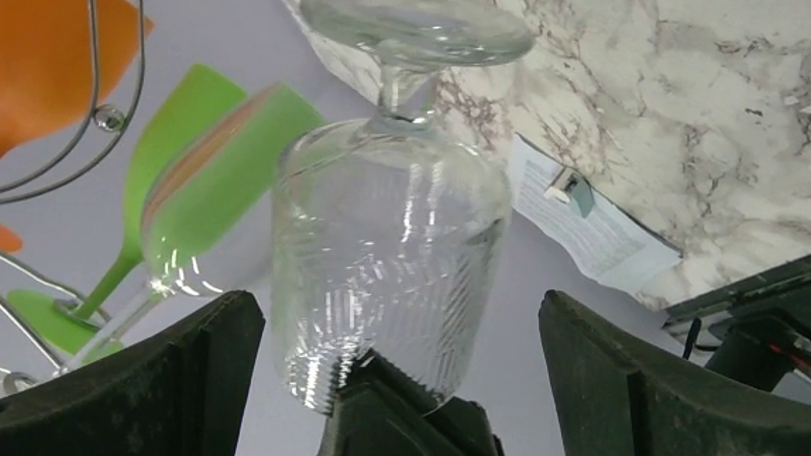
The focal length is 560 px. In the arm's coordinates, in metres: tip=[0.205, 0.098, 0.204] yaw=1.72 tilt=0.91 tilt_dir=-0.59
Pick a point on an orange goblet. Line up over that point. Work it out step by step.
Orange goblet: at (30, 40)
Where the gripper would land: (397, 301)
Offset right in the picture ≈ -0.249 m
Offset up in the picture ≈ -0.142 m (measured parallel to the ground, though from here the point appears above the landing spot)
Picture right, in the arm's axes = (cos(yaw), sin(yaw)) = (cos(1.72), sin(1.72)) = (-0.149, 0.989)
Picture up, in the arm's axes = (-sin(yaw), cos(yaw)) = (-0.989, -0.149)
Move = offset right * picture right + offset up * picture up = -0.249 * (-0.149, 0.989) + (-0.142) * (-0.989, -0.149) = (0.178, -0.225) m
Target = tip + move = (0.205, 0.098) + (0.178, -0.225) = (0.383, -0.127) m
Length of the move = sqrt(0.178^2 + (-0.225)^2) = 0.287 m
Already lined up (within 0.02 m)? 0.287 >= 0.02, so no
